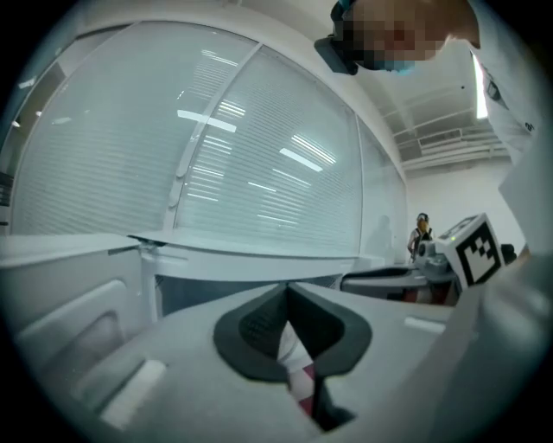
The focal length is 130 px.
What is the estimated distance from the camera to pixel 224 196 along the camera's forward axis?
1.481 feet

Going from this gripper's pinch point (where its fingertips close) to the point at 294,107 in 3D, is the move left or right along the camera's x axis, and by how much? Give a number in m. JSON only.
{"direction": "right", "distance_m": 0.091}

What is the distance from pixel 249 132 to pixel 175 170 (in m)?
0.346

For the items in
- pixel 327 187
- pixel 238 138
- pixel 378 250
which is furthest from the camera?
pixel 378 250

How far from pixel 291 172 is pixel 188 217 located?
498 mm

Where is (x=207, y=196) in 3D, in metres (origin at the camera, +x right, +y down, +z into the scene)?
(-0.248, -0.084, 0.421)

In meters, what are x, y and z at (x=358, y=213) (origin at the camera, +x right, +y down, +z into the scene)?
(0.658, -0.063, 0.982)

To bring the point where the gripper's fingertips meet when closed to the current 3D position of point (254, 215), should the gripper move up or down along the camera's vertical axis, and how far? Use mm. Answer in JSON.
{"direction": "up", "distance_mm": 73}

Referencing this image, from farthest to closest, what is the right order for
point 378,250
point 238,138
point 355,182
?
point 378,250 → point 355,182 → point 238,138

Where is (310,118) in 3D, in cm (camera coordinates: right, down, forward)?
(21.8, -69.7, 74.6)

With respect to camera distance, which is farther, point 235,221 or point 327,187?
point 327,187

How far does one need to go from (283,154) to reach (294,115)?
0.327 meters

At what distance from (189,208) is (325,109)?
1218 mm

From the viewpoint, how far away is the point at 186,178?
14.94 inches

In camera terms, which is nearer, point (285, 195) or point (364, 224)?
point (285, 195)

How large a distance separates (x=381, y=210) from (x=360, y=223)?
61.5 cm

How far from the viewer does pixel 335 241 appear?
80.2 cm

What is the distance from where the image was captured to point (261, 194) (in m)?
0.535

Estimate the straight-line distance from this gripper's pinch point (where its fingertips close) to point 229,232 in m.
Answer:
0.395

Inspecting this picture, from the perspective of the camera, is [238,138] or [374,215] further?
[374,215]

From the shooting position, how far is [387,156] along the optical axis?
5.402ft

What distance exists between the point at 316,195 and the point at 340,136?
66.3cm

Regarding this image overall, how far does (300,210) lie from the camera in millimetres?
652

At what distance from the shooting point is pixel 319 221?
0.726 m

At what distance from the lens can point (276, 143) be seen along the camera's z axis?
23.21 inches

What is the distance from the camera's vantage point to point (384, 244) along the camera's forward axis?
134.2 centimetres

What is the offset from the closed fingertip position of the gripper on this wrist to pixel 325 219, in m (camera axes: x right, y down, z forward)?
(0.271, -0.062, 0.644)
